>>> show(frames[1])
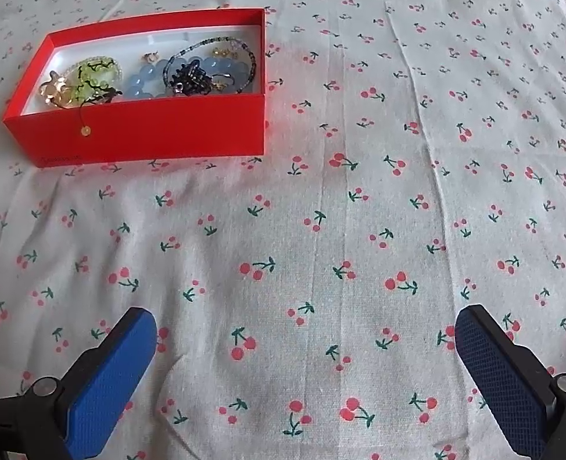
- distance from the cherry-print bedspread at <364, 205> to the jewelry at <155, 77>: 0.157 metres.
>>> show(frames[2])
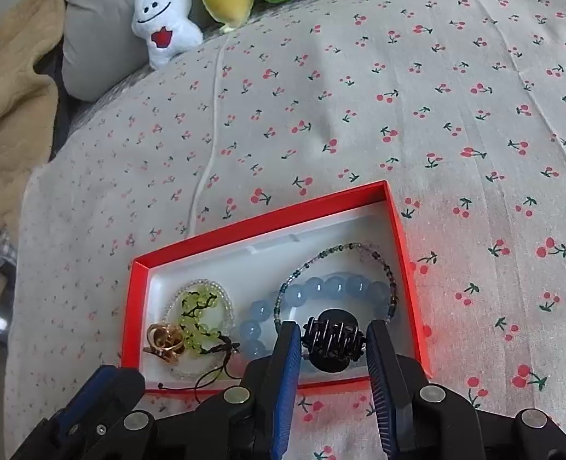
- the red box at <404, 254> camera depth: 0.136 metres.
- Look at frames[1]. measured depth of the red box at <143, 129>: 0.199 metres.
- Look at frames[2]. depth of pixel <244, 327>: 0.172 metres.
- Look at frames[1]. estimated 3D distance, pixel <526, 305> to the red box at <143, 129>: 0.260 metres.
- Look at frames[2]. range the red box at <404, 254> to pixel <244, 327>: 0.091 metres.
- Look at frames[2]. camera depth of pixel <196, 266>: 0.213 metres.
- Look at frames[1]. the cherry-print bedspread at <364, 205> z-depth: 0.210 metres.
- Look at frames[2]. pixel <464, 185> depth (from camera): 0.186 metres.
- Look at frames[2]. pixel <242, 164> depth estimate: 0.291 metres.
